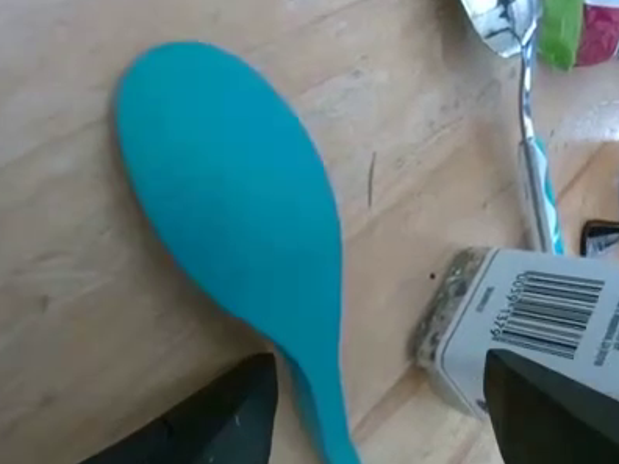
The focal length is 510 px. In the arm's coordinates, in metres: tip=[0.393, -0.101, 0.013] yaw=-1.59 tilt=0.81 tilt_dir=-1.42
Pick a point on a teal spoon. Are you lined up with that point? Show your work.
Teal spoon: at (243, 211)
Going straight down, the gripper lands at: (326, 350)
Error right in the picture ≈ -0.028 m
Error up in the picture ≈ 0.034 m
Picture right, in the arm's axes = (cos(yaw), sin(yaw)) = (cos(-1.59), sin(-1.59)) = (-0.019, -1.000)
Picture up, in the arm's axes = (-sin(yaw), cos(yaw)) = (1.000, -0.019)
Move = error right × picture right + error up × picture up = -0.028 × (-0.019, -1.000) + 0.034 × (1.000, -0.019) = (0.035, 0.027) m
Target = tip + move = (0.393, -0.101) + (0.035, 0.027) = (0.428, -0.074) m
Distance to move = √(0.035² + 0.027²) = 0.044 m
Lined up (within 0.02 m)? 0.044 ≥ 0.02, so no
